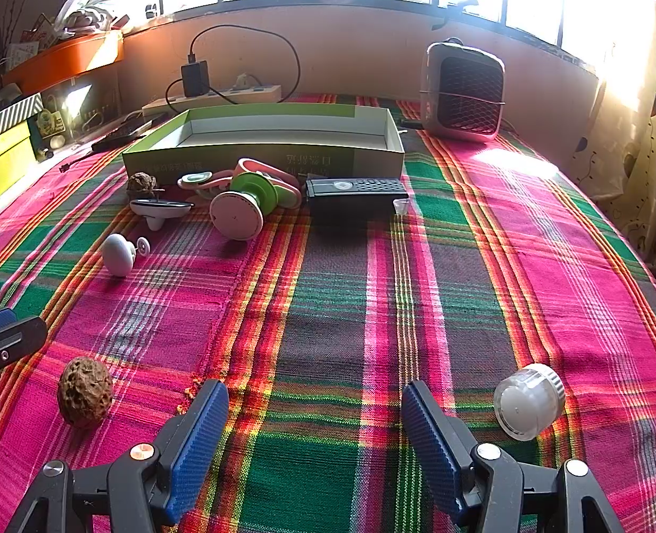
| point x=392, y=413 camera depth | 11.5 cm. |
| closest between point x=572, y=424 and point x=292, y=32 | Point x=572, y=424. |
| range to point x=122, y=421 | 10.3 cm. |
